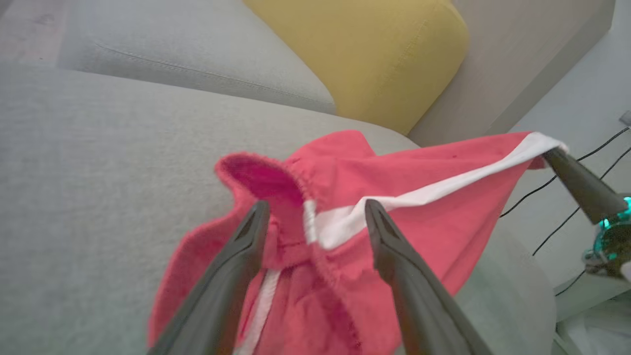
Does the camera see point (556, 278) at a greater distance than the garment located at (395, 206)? Yes
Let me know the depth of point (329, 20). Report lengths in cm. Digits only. 75.8
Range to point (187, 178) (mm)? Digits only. 169
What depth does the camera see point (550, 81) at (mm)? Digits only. 717
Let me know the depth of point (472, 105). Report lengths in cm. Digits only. 75.8
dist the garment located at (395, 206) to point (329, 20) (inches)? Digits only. 31.3
